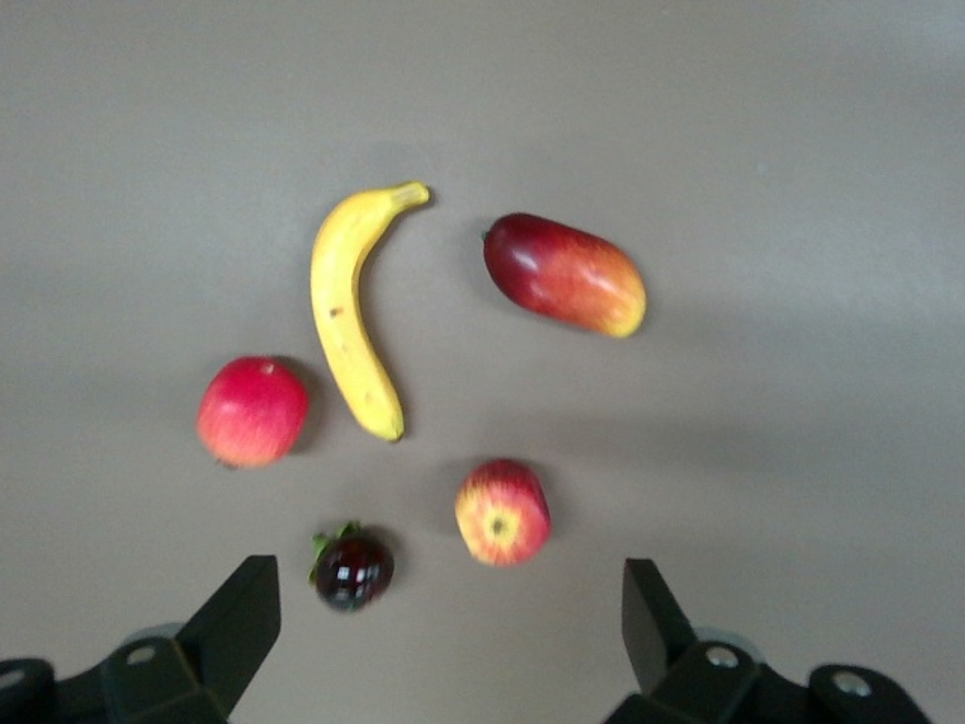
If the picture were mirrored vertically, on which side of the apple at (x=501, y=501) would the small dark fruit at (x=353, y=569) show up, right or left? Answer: Left.
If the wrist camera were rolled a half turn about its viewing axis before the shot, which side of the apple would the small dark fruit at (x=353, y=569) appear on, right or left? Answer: Right.
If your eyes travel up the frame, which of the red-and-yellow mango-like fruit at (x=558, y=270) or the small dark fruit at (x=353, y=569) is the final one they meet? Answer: The red-and-yellow mango-like fruit.
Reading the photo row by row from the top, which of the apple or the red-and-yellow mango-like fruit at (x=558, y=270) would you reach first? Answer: The red-and-yellow mango-like fruit.
